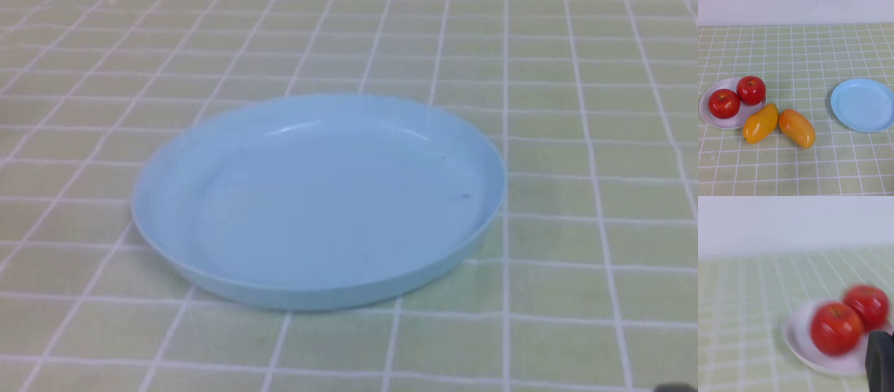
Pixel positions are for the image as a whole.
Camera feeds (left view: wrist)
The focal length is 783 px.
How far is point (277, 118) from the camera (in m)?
0.485
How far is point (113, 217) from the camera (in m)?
0.425
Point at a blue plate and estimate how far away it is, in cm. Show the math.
Location: (318, 198)
Opposite edges: (132, 202), (501, 202)
Apparent size = 501 - 132 = 369 px
True size ~ 18.8 cm
Depth = focal length * true size / apparent size = 783 * 18.8 / 369 = 39.9 cm
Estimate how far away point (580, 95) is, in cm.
53.3
